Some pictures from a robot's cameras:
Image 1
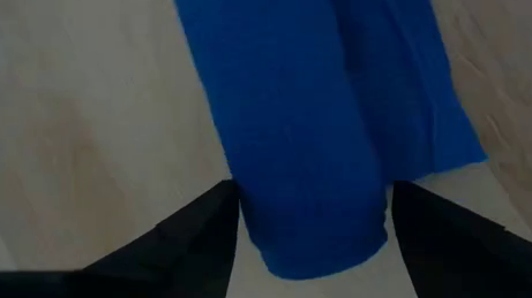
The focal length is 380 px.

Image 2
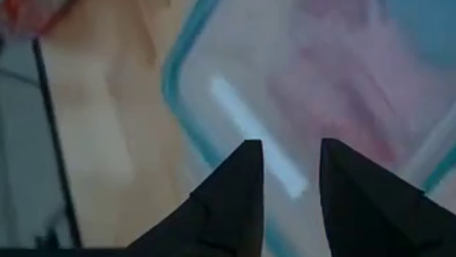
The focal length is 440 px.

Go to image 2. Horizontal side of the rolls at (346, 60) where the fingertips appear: left
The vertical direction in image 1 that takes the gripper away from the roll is down.
